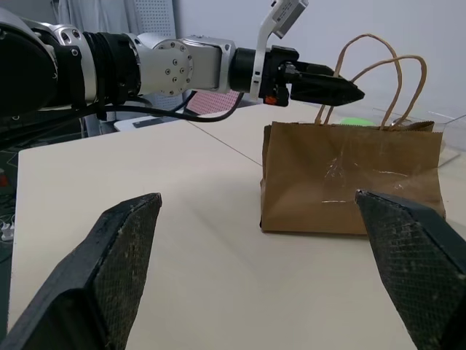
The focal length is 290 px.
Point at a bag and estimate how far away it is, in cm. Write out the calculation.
Location: (350, 181)
Endpoints: (262, 147), (440, 140)
Span in pixels = √((440 − 262)² + (147 − 140)²) = 178 px
True span ≈ 20.7 cm
Distance from the camera = focal length × true span / span in pixels = 290 × 20.7 / 178 = 33.7 cm
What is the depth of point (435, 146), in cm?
33.6
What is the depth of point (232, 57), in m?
0.327
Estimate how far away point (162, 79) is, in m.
0.296
